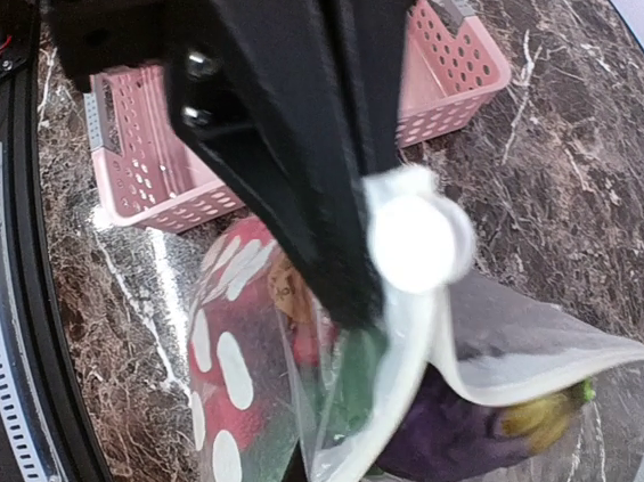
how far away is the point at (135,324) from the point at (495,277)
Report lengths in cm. 30 cm.
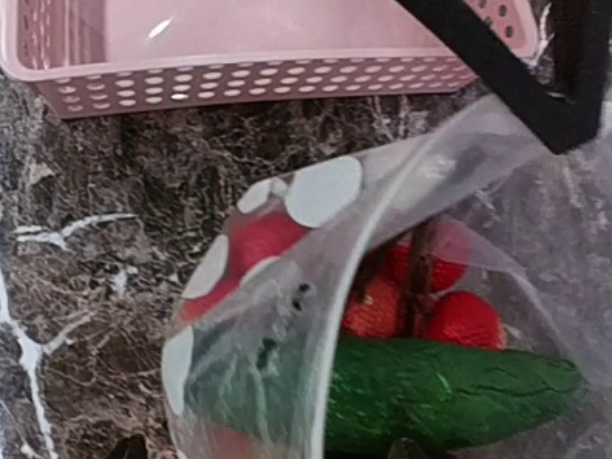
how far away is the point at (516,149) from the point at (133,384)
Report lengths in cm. 24 cm.
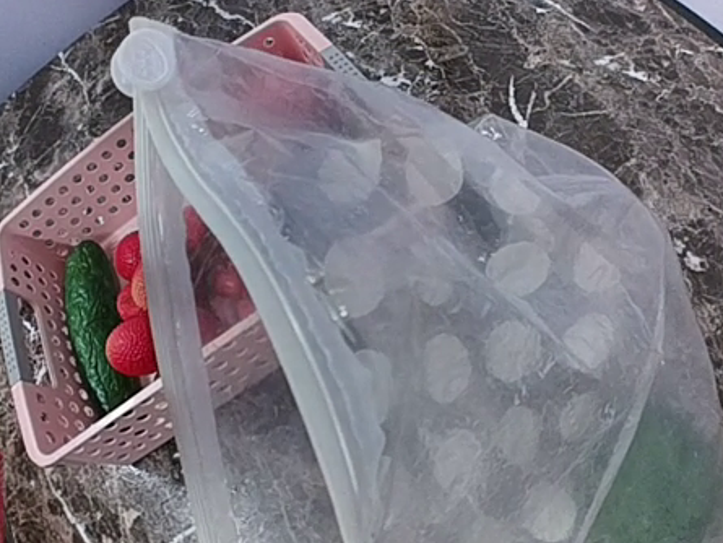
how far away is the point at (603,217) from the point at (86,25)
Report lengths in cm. 68 cm.
